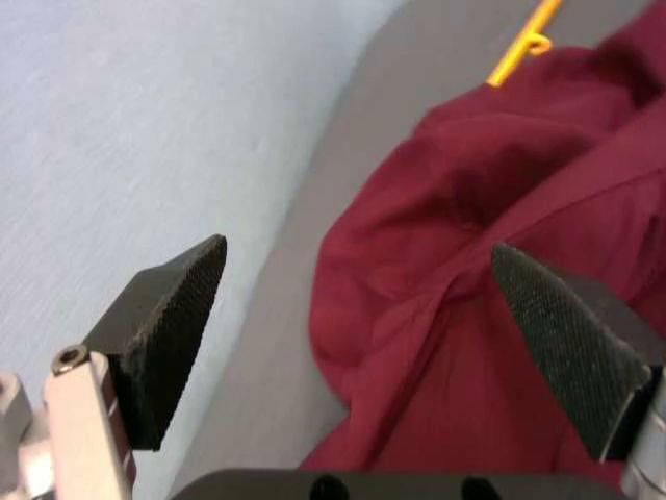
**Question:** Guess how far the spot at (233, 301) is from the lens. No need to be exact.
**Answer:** I'd say 369 mm.

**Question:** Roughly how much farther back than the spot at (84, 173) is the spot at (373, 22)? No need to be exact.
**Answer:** by 307 mm

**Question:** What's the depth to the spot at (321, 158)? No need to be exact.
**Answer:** 456 mm from the camera.

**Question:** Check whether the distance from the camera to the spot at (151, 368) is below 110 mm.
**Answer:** Yes

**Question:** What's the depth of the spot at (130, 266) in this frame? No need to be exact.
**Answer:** Looks like 288 mm.

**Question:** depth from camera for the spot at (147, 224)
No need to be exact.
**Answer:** 298 mm or so.

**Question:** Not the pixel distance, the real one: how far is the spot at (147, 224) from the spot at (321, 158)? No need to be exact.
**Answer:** I'd say 231 mm.

